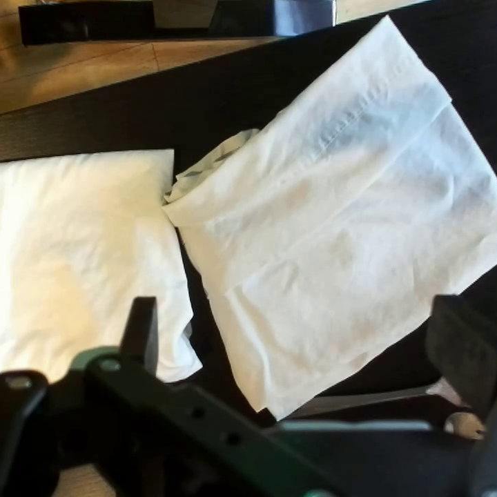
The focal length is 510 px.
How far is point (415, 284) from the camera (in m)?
0.429
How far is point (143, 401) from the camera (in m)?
0.097
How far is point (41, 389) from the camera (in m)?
0.106
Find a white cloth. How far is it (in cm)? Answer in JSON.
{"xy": [339, 212], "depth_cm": 41.1}
